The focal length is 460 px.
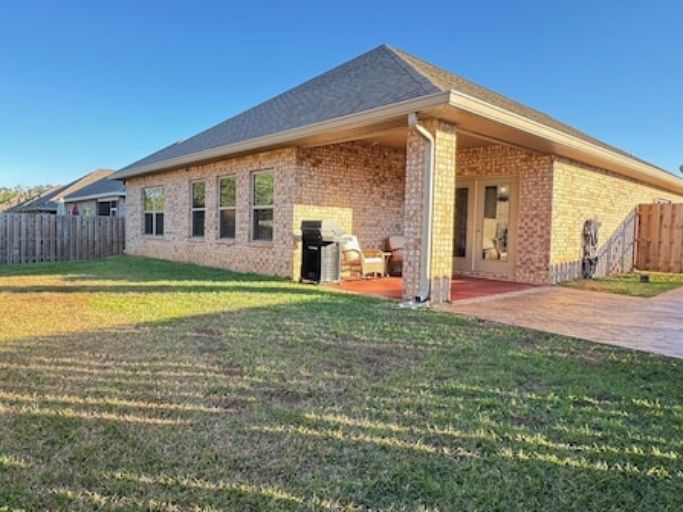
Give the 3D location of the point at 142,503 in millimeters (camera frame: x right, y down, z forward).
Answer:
(-884, 1095, 1989)

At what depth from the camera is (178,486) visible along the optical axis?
2.13 meters

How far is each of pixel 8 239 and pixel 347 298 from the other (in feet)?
42.4

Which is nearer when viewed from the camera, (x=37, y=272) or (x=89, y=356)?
(x=89, y=356)

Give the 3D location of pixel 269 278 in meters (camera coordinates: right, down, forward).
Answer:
(-1.55, 0.48, 9.68)

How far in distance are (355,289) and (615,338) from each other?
436 cm

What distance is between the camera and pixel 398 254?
36.8 ft

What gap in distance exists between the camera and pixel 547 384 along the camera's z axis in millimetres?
3827

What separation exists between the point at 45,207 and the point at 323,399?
3231 cm

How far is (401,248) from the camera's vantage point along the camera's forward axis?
11.3m

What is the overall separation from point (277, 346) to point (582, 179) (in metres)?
9.35

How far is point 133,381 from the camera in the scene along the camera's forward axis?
3484 millimetres

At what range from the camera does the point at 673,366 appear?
14.4 ft

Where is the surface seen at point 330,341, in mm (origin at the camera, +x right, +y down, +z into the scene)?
(-131, 900, 4907)

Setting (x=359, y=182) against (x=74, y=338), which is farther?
(x=359, y=182)

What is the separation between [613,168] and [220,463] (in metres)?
12.5

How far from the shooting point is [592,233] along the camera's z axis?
1149cm

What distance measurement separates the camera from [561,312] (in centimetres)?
698

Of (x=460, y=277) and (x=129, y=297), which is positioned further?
(x=460, y=277)

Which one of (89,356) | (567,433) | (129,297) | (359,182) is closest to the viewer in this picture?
(567,433)

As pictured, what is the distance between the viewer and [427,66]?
10300 millimetres

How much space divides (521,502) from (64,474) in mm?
2156

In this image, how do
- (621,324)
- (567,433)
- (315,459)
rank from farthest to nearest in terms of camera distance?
(621,324)
(567,433)
(315,459)
